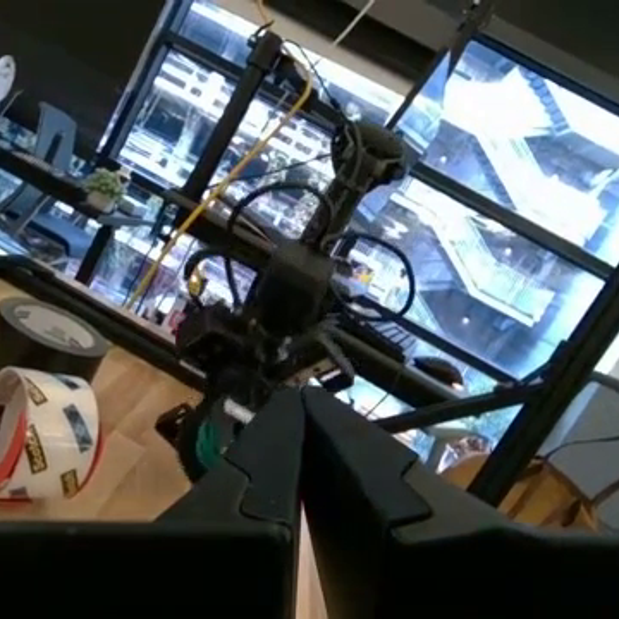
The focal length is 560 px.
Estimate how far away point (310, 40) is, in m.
3.426
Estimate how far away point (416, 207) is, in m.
3.542
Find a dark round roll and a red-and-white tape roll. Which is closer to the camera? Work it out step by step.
Dark round roll: at (36, 337), depth ≈ 48.0 cm
Red-and-white tape roll: at (26, 410), depth ≈ 34.7 cm
Depths: 34.7 < 48.0
Closer: red-and-white tape roll
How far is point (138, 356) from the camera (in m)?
0.786
